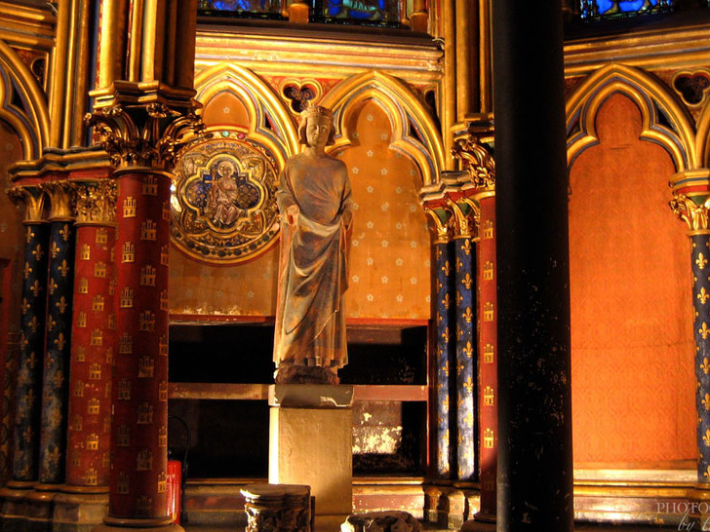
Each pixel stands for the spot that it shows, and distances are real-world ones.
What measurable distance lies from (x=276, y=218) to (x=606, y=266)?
3115 mm

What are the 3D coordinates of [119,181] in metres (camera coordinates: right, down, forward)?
(-1.75, -0.63, 7.23)

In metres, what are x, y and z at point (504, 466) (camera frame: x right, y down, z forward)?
(0.77, 1.03, 5.05)

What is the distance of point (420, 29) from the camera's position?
9.89 m

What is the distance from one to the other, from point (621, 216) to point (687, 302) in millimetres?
967

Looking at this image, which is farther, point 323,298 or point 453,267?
point 453,267

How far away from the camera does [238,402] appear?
32.0ft

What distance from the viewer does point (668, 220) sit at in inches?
348

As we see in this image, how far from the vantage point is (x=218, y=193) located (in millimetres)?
9409

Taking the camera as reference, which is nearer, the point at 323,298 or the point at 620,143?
the point at 323,298

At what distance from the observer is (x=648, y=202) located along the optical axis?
29.3 feet

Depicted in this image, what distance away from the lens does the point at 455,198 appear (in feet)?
30.4

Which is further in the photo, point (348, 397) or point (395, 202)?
point (395, 202)

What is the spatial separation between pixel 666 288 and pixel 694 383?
867mm

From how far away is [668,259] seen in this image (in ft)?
28.9

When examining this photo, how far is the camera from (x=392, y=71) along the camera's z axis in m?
9.68

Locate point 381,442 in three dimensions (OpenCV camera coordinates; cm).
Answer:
(27, 177, 980)

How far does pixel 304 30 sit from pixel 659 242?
3.97 m

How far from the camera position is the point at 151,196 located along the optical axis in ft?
23.5

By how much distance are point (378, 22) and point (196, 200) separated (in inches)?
104

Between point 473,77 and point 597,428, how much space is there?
3.31m
